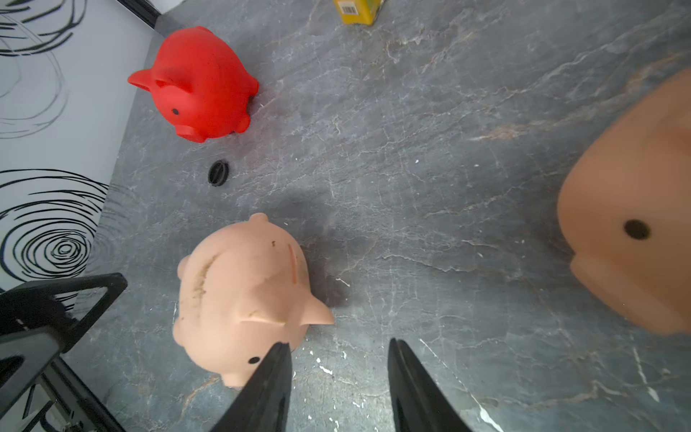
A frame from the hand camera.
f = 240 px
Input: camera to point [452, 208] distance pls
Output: 19.6 centimetres
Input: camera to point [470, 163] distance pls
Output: 19.6 centimetres
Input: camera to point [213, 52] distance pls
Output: 27.5 centimetres
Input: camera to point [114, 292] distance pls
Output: 22.9 centimetres
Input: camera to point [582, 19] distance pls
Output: 18.0 centimetres
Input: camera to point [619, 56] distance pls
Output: 16.5 centimetres
